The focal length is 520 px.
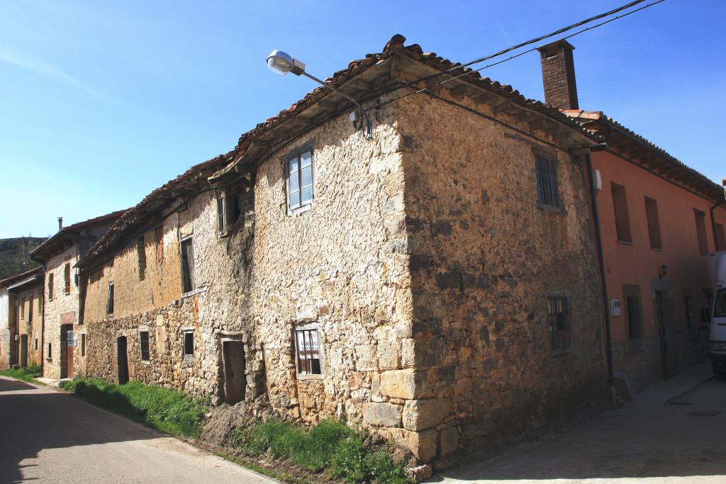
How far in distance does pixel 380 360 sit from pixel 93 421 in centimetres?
850

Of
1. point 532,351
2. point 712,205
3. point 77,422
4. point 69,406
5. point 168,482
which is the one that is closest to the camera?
point 168,482

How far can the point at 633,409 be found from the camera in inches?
385

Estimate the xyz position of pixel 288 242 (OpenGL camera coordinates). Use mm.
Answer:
(-1218, -12, -8586)

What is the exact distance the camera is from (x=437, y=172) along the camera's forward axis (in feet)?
23.3

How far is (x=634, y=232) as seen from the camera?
40.9 feet

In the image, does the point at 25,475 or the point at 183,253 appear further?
the point at 183,253

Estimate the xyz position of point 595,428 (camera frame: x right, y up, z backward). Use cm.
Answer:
(375, -300, -840)

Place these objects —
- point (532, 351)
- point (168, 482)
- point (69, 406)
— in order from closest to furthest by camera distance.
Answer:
point (168, 482) < point (532, 351) < point (69, 406)

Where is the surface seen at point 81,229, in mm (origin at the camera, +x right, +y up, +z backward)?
(-11522, 523, -21406)

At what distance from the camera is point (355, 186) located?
7.25 meters

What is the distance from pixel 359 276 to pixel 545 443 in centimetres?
372

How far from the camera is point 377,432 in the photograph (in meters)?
6.57

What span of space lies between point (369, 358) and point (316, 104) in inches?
143

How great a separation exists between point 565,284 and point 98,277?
1652cm

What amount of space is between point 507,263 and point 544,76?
7.47 meters

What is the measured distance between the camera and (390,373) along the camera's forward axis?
6461 mm

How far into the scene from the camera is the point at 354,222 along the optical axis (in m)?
7.23

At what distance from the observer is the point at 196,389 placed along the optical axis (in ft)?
37.3

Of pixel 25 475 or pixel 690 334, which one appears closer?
pixel 25 475

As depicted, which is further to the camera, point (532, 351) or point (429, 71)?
point (532, 351)

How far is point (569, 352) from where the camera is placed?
9.12 meters

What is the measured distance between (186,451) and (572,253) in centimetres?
771
